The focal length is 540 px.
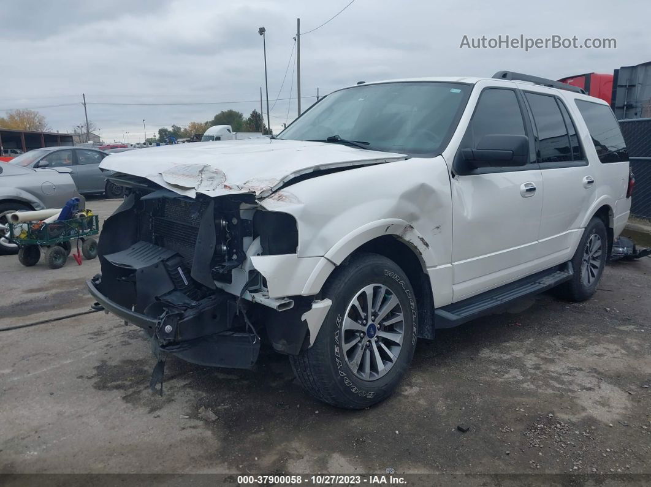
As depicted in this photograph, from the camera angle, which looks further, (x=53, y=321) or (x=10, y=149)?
(x=10, y=149)

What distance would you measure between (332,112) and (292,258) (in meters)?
2.19

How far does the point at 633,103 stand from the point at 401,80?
10.6m

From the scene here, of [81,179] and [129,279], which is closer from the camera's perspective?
[129,279]

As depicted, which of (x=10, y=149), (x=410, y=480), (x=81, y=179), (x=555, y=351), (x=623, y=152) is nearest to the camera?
(x=410, y=480)

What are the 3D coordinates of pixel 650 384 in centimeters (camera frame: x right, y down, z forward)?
(223, 97, 374)

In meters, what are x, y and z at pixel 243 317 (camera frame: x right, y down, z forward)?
(-0.46, 0.41, 3.04)

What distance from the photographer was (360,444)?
9.68 feet

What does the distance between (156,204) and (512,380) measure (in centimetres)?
272

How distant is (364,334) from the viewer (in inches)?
127

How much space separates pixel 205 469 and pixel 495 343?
2678 millimetres

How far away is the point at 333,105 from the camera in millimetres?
4711

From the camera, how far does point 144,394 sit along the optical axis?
11.5ft

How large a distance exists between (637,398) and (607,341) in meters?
1.10

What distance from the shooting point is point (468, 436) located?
305 cm

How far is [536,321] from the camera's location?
5.05 metres

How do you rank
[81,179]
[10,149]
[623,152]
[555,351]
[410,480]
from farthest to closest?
[10,149] > [81,179] > [623,152] > [555,351] > [410,480]

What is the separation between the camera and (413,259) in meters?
3.57

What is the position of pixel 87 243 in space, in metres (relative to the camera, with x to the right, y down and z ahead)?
(-3.36, 0.00, 7.70)

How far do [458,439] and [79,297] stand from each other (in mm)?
4375

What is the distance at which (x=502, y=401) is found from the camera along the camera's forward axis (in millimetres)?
3449

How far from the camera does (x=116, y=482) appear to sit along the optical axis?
2629 millimetres
